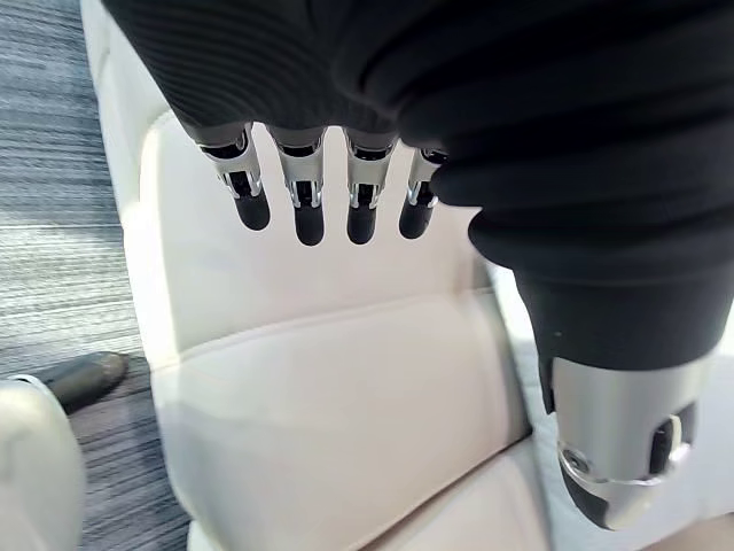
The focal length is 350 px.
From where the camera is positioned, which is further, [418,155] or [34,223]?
[34,223]

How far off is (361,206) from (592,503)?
0.449ft

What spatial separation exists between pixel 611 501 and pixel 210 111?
0.383ft

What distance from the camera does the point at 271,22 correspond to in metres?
0.052

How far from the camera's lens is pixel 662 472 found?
0.065m

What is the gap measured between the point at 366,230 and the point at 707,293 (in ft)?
0.504

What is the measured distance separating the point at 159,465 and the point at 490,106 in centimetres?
63.4

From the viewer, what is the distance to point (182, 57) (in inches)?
2.32

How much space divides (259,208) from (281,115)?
3.29 inches

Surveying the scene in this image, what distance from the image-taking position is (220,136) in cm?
8.9

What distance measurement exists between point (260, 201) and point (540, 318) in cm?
12.7

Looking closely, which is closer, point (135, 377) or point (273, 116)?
point (273, 116)

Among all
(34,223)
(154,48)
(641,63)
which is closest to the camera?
(641,63)

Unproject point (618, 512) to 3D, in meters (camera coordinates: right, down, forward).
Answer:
(0.050, 0.047, 0.072)

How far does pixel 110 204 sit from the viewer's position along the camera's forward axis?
0.539 metres

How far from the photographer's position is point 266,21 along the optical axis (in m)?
0.052

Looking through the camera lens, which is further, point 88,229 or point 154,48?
point 88,229

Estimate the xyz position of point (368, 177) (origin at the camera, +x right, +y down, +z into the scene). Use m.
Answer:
(-0.003, -0.045, 0.143)

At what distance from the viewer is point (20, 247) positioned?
471mm

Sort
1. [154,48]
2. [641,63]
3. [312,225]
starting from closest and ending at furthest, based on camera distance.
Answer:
[641,63] → [154,48] → [312,225]

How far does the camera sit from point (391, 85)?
0.178 feet

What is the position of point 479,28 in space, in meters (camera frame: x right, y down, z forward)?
(0.013, -0.031, 0.042)

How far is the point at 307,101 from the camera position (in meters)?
0.072
